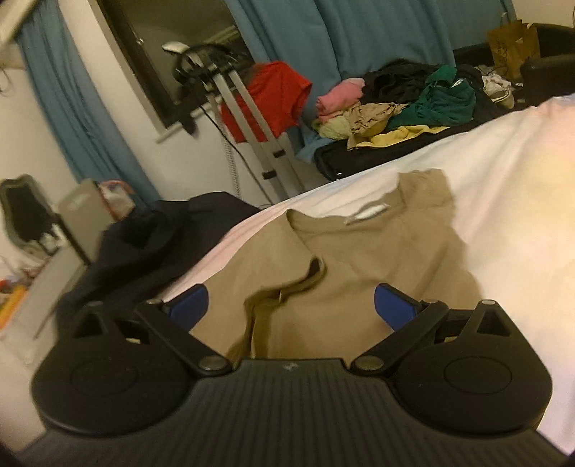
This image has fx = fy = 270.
Query: Where along the depth axis is the dark garment located at column 144, row 244, counting from the camera? In cm, please. Don't use digits.
Result: thirty-six centimetres
Query: 10 centimetres — is the point at column 500, row 155 closer than that to the camera?
Result: no
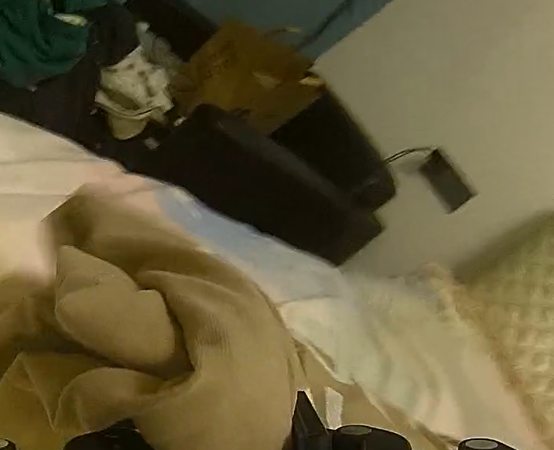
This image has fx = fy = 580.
Query: Where along the depth axis is the point at column 438, row 67, counting from the camera? In cm, please. Don't use digits.
Result: one hundred sixty centimetres
Query: 43 centimetres — is the point at column 206, row 168 closer than that to the camera?
Result: no
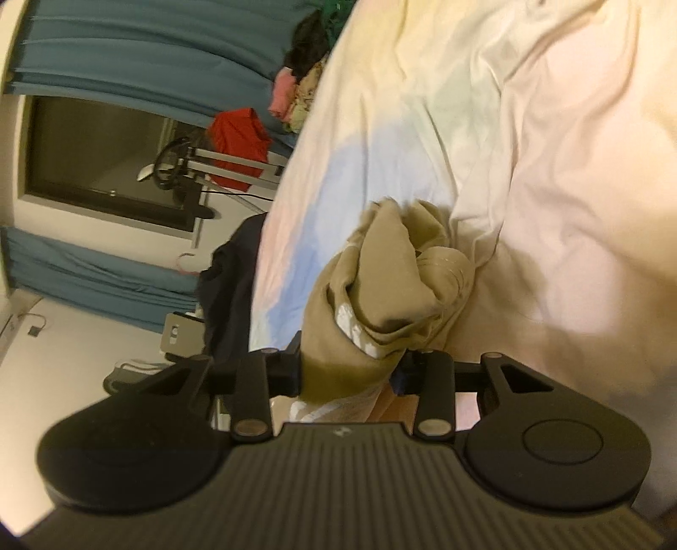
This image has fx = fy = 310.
Query: Where along the depth axis is the dark garment located at column 228, row 291, counting from the camera? In cm, please. Don't use digits.
Result: seventy centimetres
Query: 2 centimetres — is the point at column 447, row 511 closer than that to the camera?
Result: no
